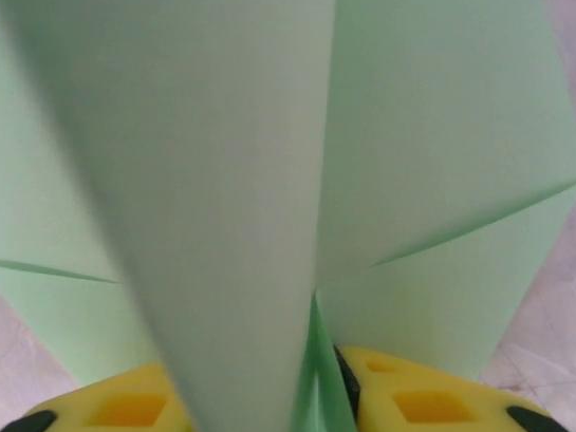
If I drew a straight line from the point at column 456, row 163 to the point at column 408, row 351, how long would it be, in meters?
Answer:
0.041
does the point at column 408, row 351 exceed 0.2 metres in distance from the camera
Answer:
No
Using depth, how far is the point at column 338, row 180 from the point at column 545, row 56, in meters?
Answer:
0.041
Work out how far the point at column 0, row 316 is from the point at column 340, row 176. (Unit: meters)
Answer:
0.082
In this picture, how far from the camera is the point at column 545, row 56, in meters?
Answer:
0.072
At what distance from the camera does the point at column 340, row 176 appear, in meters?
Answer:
0.077
